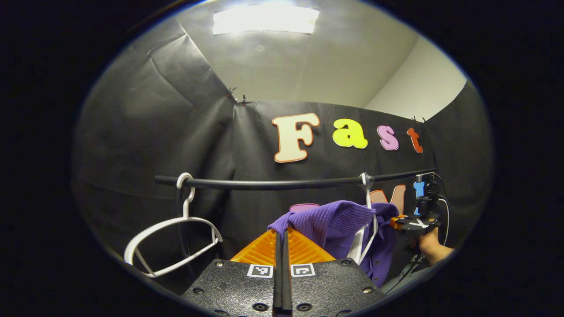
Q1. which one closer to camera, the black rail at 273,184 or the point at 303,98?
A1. the black rail at 273,184

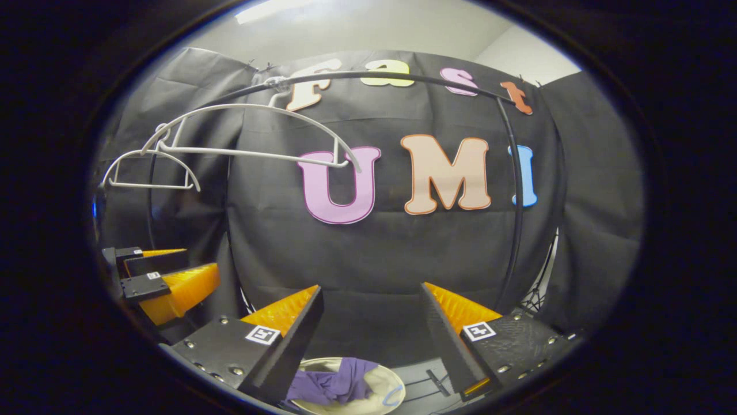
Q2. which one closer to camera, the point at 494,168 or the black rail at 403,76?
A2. the black rail at 403,76

